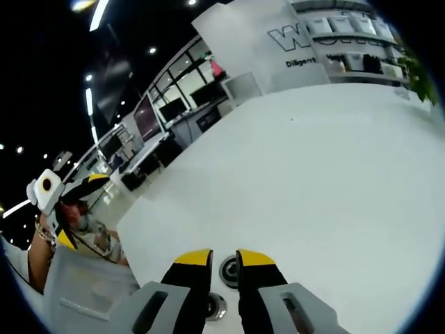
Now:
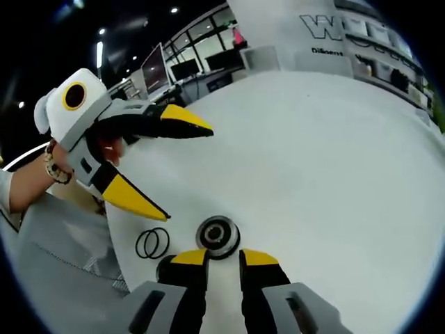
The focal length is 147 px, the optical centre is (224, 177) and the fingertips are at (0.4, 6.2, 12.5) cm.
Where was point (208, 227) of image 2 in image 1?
[228, 265]
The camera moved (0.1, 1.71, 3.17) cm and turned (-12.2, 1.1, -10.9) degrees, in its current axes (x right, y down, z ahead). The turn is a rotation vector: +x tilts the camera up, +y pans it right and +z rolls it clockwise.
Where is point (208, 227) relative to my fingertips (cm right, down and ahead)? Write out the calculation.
Same point in image 1: (228, 265)
Lens distortion: too large to triangulate
Estimated depth ≈ 13.6 cm
Right of the camera ≈ -1.5 cm
Down from the camera ≈ 4.9 cm
From the fingertips = (right, down, depth) - fingertips = (-1.5, 4.9, 13.6) - (0.4, 6.2, 12.5) = (-1.9, -1.3, 1.1) cm
Would the fingertips close on that exact spot? maybe
